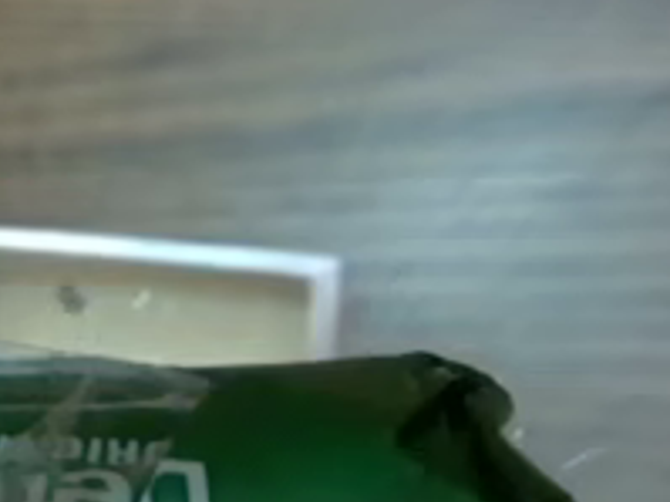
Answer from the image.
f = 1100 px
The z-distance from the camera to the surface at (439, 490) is 6.3 cm.
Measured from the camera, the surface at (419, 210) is 31.3 cm away.
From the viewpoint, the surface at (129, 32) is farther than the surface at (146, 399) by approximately 25.4 cm.
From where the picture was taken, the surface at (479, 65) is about 31.8 cm away.
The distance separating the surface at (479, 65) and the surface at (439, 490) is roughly 26.5 cm.
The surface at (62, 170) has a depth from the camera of 31.8 cm.
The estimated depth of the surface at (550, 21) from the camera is 31.9 cm.
